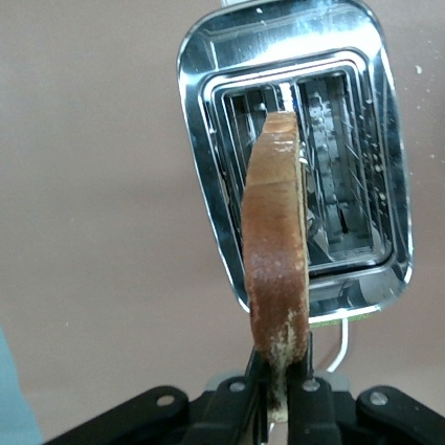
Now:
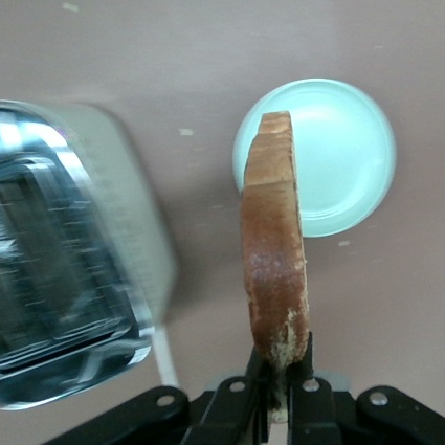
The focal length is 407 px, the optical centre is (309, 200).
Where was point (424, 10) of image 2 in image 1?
out of view
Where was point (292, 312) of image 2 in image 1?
moved
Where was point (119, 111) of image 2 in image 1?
hidden
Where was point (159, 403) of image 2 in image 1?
on the gripper
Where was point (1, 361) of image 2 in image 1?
hidden
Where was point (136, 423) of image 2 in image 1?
on the gripper
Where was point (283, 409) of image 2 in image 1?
on the gripper
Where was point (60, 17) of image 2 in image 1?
out of view
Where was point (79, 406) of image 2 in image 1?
[248, 340]
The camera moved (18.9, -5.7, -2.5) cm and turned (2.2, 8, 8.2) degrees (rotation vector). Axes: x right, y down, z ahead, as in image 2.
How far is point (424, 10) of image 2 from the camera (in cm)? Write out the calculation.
Match in image 1: out of view, so can't triangulate
Depth by eye ≈ 51.9 cm
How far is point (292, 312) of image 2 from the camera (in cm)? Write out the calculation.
Match in image 1: it moved, so can't triangulate
Depth by eye ≈ 12.2 cm
